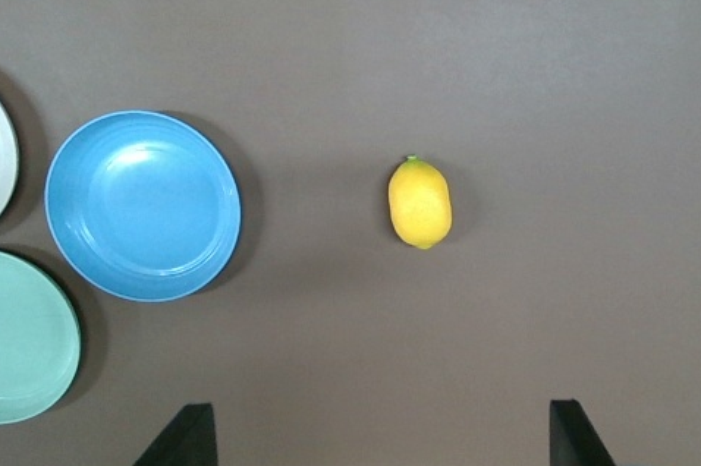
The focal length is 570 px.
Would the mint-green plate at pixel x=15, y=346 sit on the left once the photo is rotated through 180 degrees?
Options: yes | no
no

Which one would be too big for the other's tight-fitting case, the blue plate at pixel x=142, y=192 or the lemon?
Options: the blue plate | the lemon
the blue plate

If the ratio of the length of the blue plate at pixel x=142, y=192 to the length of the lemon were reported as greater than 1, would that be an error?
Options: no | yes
no

